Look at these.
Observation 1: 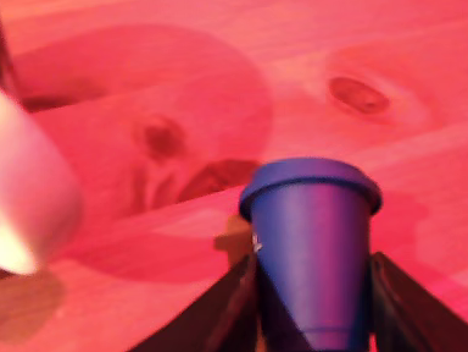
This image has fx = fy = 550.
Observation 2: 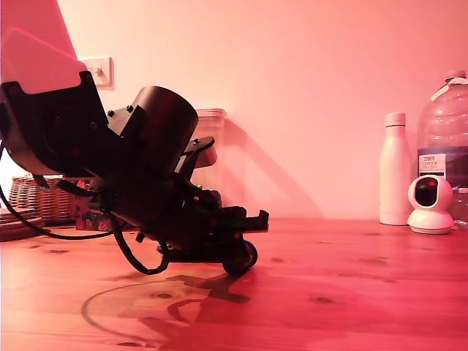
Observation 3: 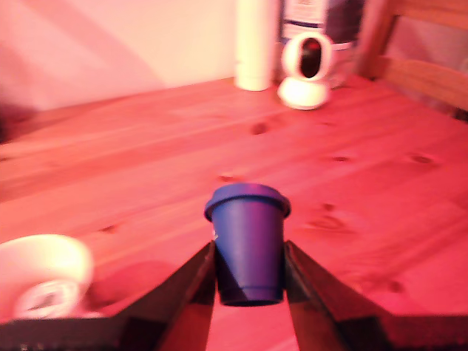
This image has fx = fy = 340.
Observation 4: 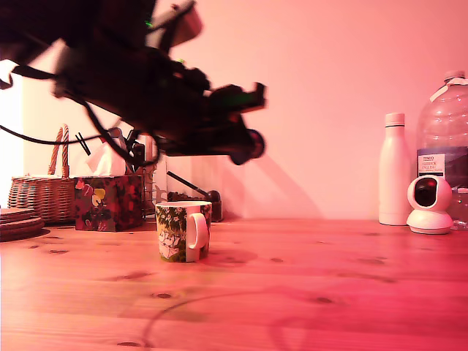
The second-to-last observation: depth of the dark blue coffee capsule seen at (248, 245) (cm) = 12.3
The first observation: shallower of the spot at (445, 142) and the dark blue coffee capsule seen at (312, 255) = dark blue coffee capsule seen at (312, 255)
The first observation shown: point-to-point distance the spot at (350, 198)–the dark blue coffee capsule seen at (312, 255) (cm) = 1.7
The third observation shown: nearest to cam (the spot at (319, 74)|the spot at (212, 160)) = spot at (212, 160)
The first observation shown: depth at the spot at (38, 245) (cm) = 9.9
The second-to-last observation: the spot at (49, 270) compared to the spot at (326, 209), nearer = spot at (49, 270)
